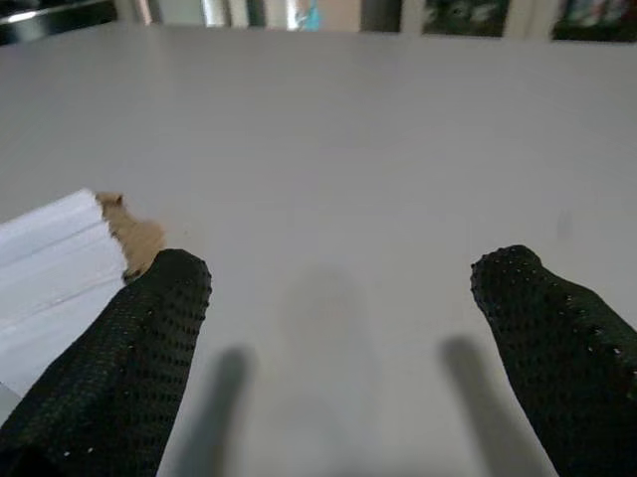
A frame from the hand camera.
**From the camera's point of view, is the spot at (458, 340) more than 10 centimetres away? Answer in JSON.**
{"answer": true}

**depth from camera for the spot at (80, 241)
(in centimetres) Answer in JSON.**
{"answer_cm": 15}

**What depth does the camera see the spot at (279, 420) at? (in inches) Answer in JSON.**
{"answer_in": 5}

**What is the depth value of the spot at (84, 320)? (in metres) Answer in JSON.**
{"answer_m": 0.13}

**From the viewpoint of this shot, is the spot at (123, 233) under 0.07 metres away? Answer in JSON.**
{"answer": false}

